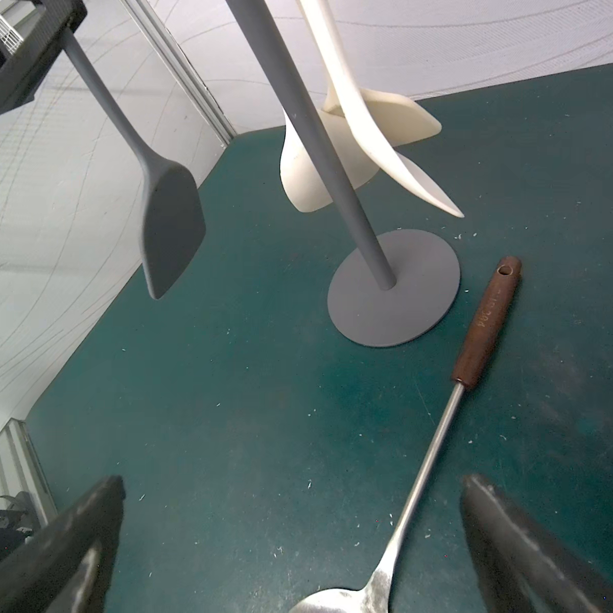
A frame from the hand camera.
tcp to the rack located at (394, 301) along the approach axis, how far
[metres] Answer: 0.253 metres.
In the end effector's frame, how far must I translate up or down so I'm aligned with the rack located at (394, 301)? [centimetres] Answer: 7.2 centimetres down.
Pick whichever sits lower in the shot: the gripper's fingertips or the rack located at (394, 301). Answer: The gripper's fingertips.
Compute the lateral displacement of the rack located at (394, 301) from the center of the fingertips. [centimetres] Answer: 10.8 centimetres right.
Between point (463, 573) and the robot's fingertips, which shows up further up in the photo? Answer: The robot's fingertips.
